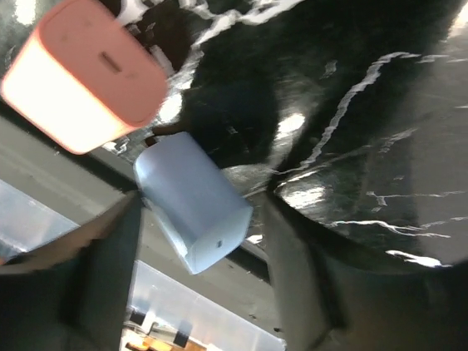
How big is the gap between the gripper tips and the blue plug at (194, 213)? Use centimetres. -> 2.3 cm.
